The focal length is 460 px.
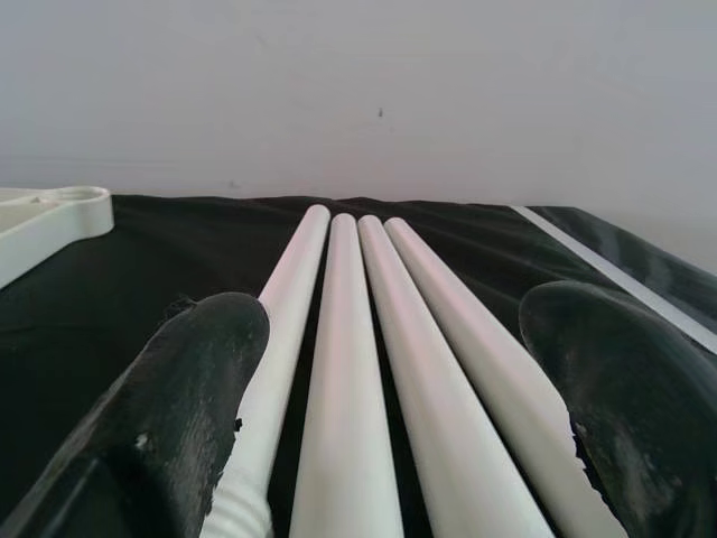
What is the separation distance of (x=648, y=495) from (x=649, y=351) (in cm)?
2.0

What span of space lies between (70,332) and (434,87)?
1.616 ft

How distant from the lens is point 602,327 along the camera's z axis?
0.077m

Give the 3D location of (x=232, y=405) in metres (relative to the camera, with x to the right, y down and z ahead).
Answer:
(-0.022, 0.025, 0.080)

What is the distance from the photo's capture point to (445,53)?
576 mm

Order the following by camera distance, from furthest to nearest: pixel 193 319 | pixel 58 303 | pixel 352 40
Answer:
1. pixel 352 40
2. pixel 58 303
3. pixel 193 319

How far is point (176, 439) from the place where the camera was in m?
0.062

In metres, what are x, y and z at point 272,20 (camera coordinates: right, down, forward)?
(-0.102, -0.291, 0.538)

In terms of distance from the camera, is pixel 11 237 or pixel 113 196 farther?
pixel 113 196

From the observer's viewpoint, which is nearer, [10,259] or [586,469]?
[586,469]

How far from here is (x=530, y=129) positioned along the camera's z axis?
0.626 metres

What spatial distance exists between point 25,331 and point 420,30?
1.716 feet

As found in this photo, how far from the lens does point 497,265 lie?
0.463 meters

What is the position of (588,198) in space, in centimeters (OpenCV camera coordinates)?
(34.6, -9.8, 67.3)

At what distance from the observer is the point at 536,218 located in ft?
2.057

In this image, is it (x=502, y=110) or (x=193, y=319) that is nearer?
(x=193, y=319)

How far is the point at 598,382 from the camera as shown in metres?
0.074

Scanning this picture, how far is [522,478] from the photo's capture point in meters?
0.158

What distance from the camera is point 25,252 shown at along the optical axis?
1.307 feet

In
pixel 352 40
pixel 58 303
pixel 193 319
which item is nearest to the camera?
pixel 193 319

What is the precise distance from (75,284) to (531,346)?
405 mm

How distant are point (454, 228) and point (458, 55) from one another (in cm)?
22.5
